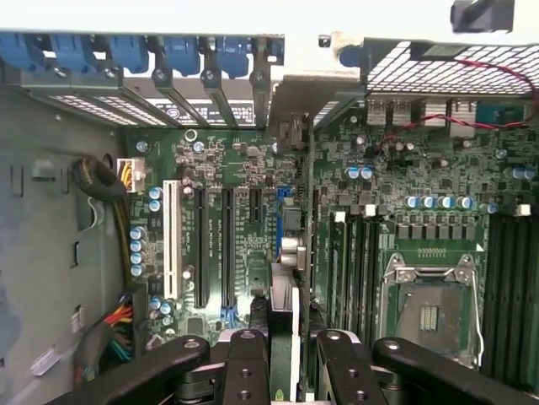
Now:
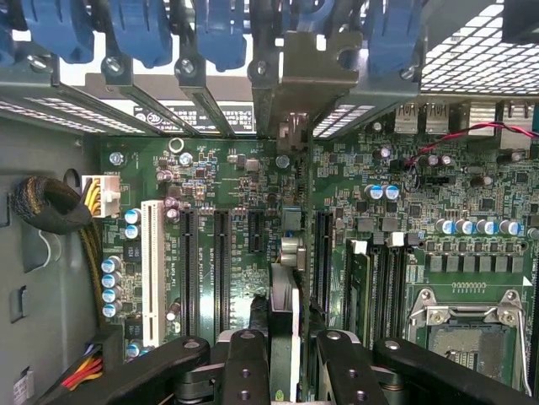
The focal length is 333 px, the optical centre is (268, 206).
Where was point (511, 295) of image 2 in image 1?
[467, 259]
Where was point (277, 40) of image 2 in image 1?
[269, 57]
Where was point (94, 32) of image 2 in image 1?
[149, 53]
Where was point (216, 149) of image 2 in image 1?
[223, 139]
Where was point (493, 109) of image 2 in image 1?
[444, 105]
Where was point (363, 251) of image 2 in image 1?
[342, 220]
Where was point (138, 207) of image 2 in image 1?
[160, 185]
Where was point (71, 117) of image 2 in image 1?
[117, 111]
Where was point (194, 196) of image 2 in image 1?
[205, 177]
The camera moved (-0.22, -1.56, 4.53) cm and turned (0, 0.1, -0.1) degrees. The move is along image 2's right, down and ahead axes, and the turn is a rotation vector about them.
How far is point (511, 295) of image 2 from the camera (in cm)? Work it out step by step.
Same point in image 1: (467, 259)
Lens distortion: small
With the camera's turn undone = (467, 259) rotated by (0, -0.1, 0.1) degrees = (466, 259)
Parallax in x = 466 - 511 = -45 px
Pixels from centre = 466 - 268 = 198 px
Depth = (focal length × move right - pixels from centre × move ahead) / parallax = (333 × (-0.22) - 198 × 4.53) / (-45) = (-73.26 - 896.94) / (-45) = -970.2 / (-45) = 21.6 cm
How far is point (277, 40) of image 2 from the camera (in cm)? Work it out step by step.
Same point in image 1: (269, 57)
Lens distortion: small
With the camera's turn undone = (269, 57) rotated by (0, -0.1, 0.1) degrees = (269, 57)
Parallax in y = 57 - 40 = 17 px
Pixels from centre = 57 - 206 = -149 px
Depth = (focal length × move down - pixels from centre × move ahead) / parallax = (333 × (-1.56) - (-149) × 4.53) / 17 = (-519.48 - (-674.97)) / 17 = 155.49 / 17 = 9.1 cm
